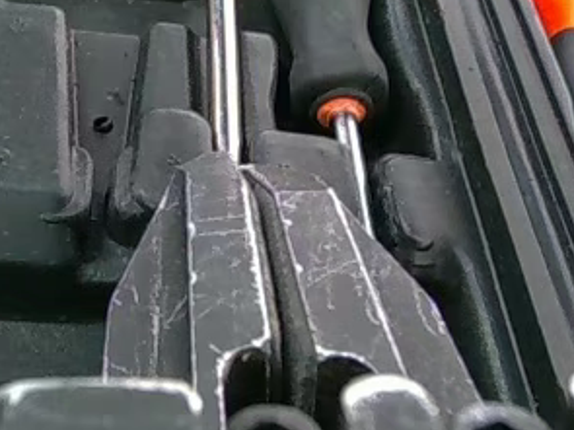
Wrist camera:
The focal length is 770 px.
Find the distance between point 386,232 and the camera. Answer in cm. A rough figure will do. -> 13
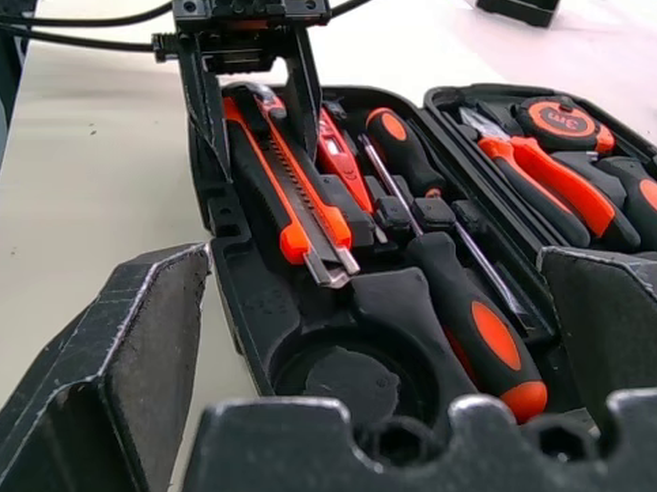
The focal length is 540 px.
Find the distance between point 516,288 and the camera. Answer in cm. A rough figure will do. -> 24
